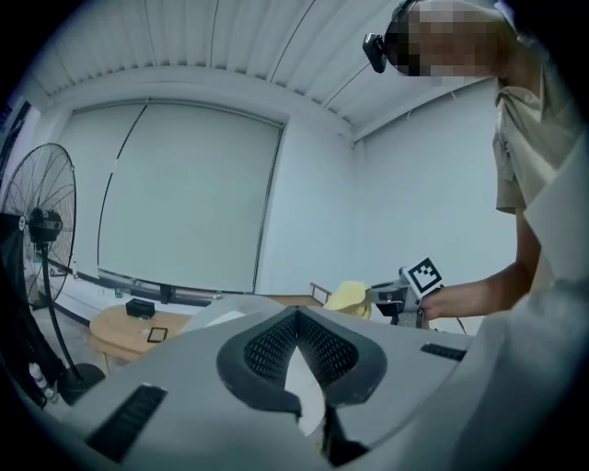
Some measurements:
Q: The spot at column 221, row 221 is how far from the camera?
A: 1.21 m
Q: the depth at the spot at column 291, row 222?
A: 1.31 m
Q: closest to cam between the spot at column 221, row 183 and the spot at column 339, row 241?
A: the spot at column 221, row 183
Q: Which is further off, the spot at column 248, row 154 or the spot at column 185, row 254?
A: the spot at column 248, row 154
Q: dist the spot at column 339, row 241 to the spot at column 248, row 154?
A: 1.39 m
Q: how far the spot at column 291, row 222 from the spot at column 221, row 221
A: 0.66 m
